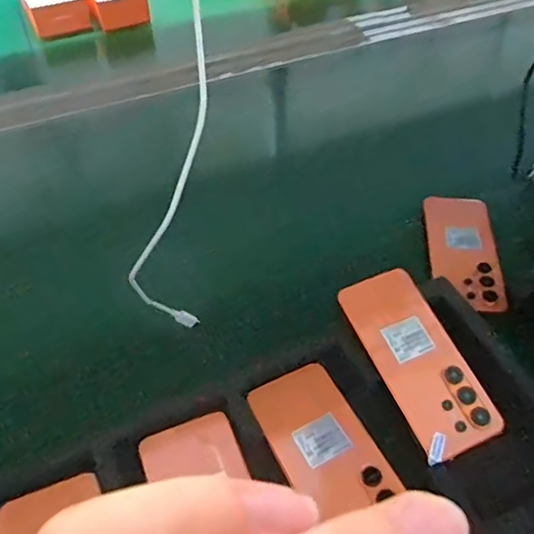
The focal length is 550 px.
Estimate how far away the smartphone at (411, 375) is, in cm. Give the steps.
Edge pixels: (370, 277), (469, 449)
True size across the line of sight ≈ 17.7 cm
Apparent size = sqrt((469 - 370)^2 + (449 - 277)^2) = 198 px
Depth = focal length * true size / apparent size = 550 * 17.7 / 198 = 49.2 cm
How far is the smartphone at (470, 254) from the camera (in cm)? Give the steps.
Edge pixels: (459, 198), (478, 311)
True size across the line of sight ≈ 13.4 cm
Apparent size = sqrt((478 - 459)^2 + (311 - 198)^2) = 115 px
Depth = focal length * true size / apparent size = 550 * 13.4 / 115 = 64.1 cm
